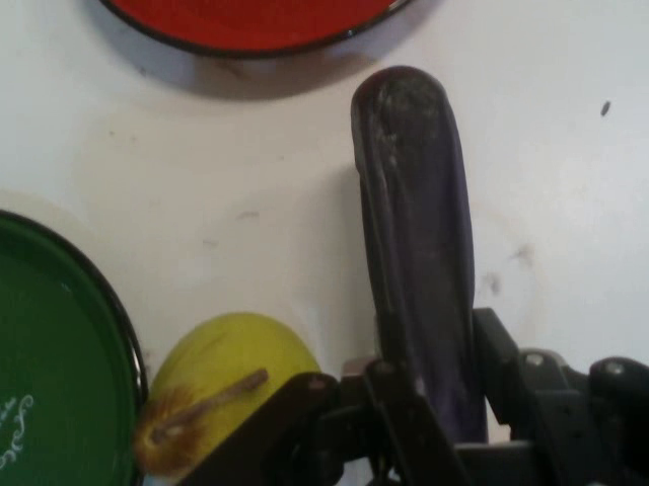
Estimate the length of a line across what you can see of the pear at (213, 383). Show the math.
Actual span ≈ 8.0 cm
Edge pixels: (134, 446), (286, 326)
Span in pixels = √((286 - 134)² + (446 - 326)²) = 194 px
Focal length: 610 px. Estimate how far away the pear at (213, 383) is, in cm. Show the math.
Distance = focal length × actual span / span in pixels = 610 × 8.0 / 194 = 25.2 cm
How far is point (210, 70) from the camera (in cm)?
34.4
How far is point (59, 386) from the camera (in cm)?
30.8
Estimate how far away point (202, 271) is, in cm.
32.0
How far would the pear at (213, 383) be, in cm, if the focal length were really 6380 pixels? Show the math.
Distance = focal length × actual span / span in pixels = 6380 × 8.0 / 194 = 263.1 cm
